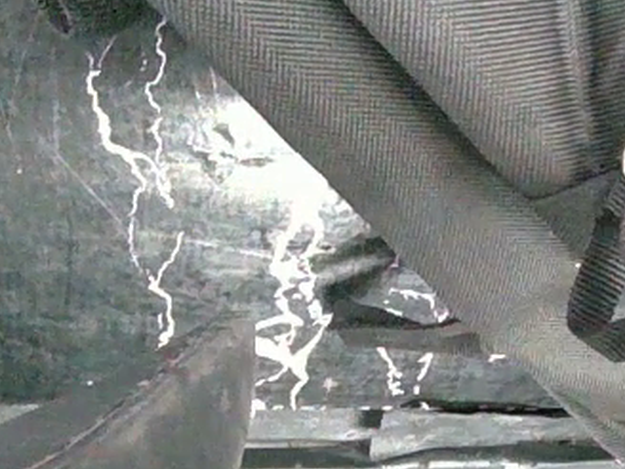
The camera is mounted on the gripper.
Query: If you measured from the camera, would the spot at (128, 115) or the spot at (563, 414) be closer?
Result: the spot at (128, 115)
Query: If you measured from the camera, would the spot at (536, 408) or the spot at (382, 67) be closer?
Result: the spot at (382, 67)
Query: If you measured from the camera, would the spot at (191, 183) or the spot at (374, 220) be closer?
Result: the spot at (374, 220)
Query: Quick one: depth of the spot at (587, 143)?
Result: 15.9 cm
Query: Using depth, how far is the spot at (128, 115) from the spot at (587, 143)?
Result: 12.3 cm
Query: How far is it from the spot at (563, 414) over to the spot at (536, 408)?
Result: 1.2 cm
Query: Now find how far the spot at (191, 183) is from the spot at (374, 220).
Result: 7.8 cm
